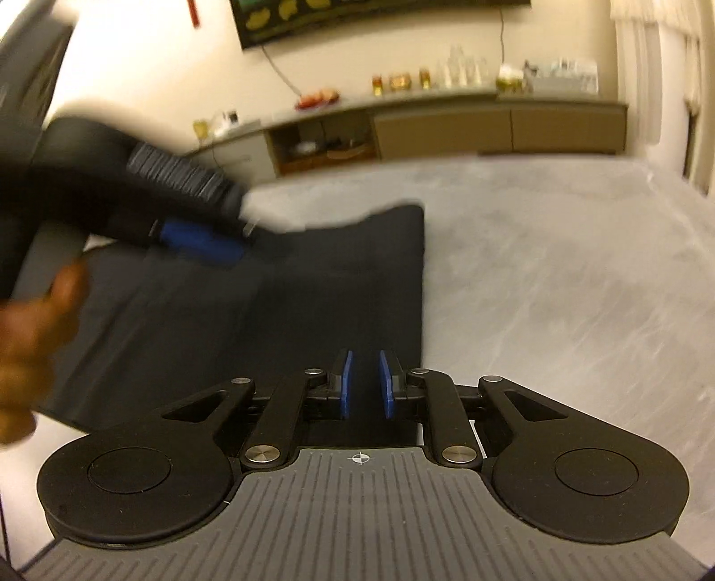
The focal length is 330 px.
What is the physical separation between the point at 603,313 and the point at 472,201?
146mm

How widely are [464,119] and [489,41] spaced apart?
0.58 m

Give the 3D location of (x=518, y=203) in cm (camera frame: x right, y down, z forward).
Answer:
(12.1, -7.2, 23.7)

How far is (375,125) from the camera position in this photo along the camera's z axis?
1.26 meters

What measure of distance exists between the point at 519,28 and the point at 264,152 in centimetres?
143.9

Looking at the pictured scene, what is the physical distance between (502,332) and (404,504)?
0.385ft

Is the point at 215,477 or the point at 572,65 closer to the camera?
the point at 215,477

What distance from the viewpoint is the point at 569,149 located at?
1203 millimetres

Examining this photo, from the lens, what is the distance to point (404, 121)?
4.060ft

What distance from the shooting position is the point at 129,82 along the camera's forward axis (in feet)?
4.73

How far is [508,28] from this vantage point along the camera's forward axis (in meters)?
1.15

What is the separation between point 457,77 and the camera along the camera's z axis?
4.158ft

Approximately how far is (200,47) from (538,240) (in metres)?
2.09

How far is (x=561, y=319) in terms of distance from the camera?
0.14m

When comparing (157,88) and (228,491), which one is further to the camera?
(157,88)

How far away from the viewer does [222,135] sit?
4.733 feet

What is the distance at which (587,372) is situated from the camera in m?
0.12

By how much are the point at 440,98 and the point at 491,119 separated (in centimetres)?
23.0

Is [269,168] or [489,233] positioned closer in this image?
[489,233]

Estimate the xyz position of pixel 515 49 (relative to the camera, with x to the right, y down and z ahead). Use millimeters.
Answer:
(756, -1238, 1221)

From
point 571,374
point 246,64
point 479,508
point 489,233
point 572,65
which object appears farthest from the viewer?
point 246,64

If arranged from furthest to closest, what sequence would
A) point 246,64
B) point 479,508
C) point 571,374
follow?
point 246,64 → point 571,374 → point 479,508

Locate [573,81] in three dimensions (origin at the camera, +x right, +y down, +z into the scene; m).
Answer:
(1.038, -1.062, 1.164)
